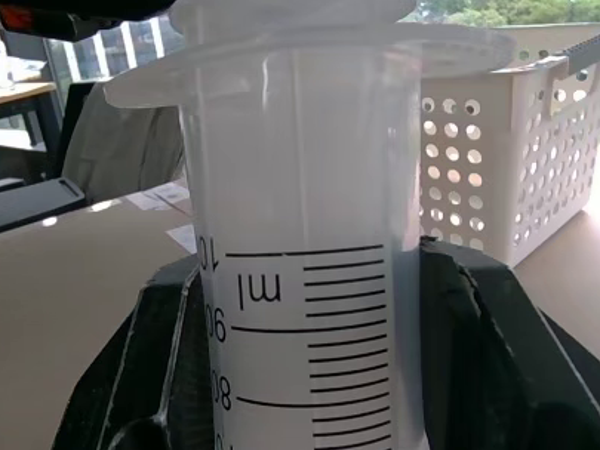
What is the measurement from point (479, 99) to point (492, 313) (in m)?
0.271

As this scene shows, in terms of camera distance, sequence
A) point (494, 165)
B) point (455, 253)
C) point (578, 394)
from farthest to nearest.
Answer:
1. point (494, 165)
2. point (455, 253)
3. point (578, 394)

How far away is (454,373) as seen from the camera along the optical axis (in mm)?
76

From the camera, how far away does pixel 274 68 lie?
0.250 ft

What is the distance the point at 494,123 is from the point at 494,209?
0.054 m

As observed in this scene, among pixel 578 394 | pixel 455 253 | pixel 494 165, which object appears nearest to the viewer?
pixel 578 394

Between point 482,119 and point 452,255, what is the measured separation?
0.259 m

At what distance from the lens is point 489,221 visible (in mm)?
358

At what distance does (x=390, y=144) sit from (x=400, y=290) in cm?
2.1

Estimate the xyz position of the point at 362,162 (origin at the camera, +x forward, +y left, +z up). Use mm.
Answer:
(80, -8, 8)

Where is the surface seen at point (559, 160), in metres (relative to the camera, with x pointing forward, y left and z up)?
(0.379, -0.161, 0.040)

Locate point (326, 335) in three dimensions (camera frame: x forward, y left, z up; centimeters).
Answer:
(8.0, -0.3, -1.5)

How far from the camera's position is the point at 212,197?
83 millimetres

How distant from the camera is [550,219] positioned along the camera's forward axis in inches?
16.09

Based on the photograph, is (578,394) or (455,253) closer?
(578,394)

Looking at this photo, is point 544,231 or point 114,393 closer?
point 114,393

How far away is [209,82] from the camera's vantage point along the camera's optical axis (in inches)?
3.13

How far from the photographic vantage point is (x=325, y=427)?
8.2 centimetres

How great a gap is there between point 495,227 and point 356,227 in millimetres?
297

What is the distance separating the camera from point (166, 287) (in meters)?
0.083

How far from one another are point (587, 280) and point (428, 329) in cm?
33.1

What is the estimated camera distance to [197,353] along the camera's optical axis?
83 mm
